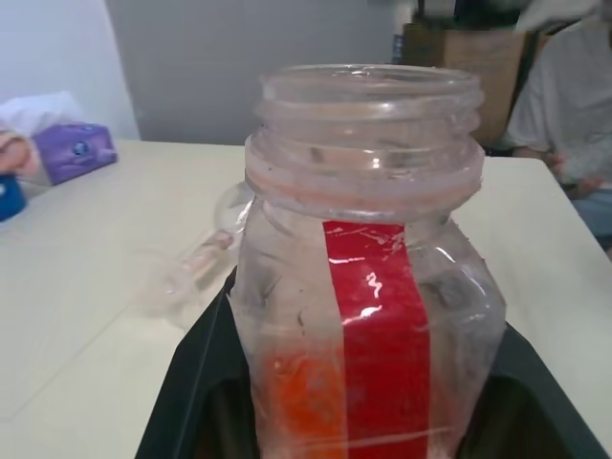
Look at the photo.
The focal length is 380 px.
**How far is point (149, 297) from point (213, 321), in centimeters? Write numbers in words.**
Twenty-eight centimetres.

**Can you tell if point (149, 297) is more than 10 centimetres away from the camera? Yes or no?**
Yes.

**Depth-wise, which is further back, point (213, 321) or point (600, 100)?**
Point (600, 100).

